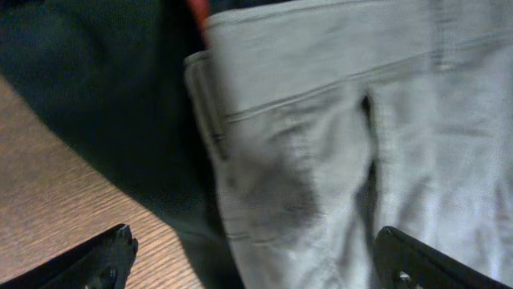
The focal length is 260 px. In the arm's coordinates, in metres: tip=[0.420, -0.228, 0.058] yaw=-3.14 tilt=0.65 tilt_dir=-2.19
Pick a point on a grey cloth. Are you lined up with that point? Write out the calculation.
Grey cloth: at (351, 91)
Where the gripper would land if lowered straight down: (223, 219)
Gap right in the image ≈ 0.053 m
Gap up in the image ≈ 0.063 m
Image right, in the arm's axes = (cos(yaw), sin(yaw)) = (cos(-3.14), sin(-3.14)) = (-1.000, -0.002)
Image up, in the arm's axes = (-sin(yaw), cos(yaw)) = (0.002, -1.000)
Move = gap right * image right + gap up * image up = 0.053 * (-1.000, -0.002) + 0.063 * (0.002, -1.000) = (-0.053, -0.063) m
Goal = tip + move = (0.420, -0.228) + (-0.053, -0.063) = (0.367, -0.291) m
Length of the move = sqrt((-0.053)^2 + (-0.063)^2) = 0.082 m
Lined up (within 0.02 m)? 0.082 >= 0.02, so no
